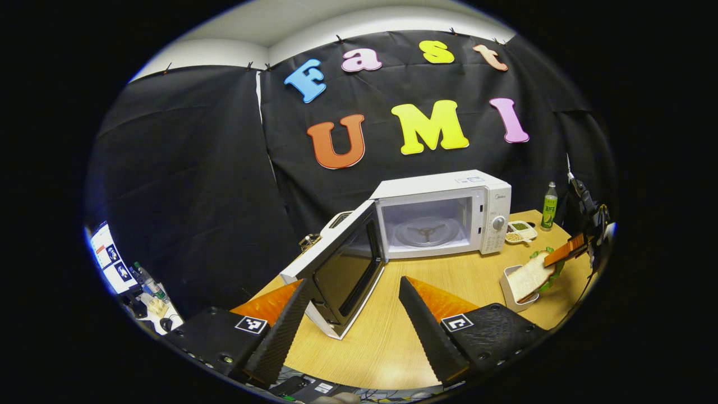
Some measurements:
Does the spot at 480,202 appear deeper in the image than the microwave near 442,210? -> no
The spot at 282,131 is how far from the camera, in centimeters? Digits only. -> 81.7
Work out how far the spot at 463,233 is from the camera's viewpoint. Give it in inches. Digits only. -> 19.3
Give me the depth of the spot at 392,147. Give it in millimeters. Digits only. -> 763
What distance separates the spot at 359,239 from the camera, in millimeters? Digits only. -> 376
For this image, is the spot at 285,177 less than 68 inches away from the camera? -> yes
